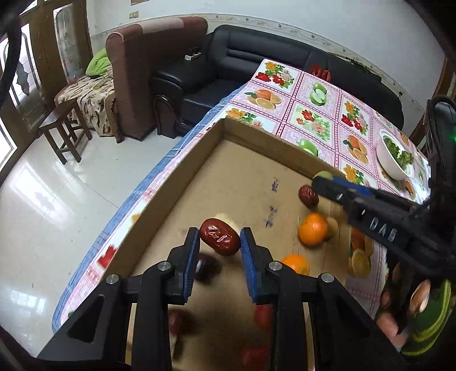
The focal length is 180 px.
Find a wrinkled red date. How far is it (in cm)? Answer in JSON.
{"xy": [216, 233], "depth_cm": 11.8}
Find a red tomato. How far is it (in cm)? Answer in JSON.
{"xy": [263, 312], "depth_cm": 11.7}
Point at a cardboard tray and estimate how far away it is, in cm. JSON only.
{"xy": [227, 177], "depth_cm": 22.3}
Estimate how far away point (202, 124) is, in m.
0.29
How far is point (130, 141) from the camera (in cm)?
135.9
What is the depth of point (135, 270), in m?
0.15
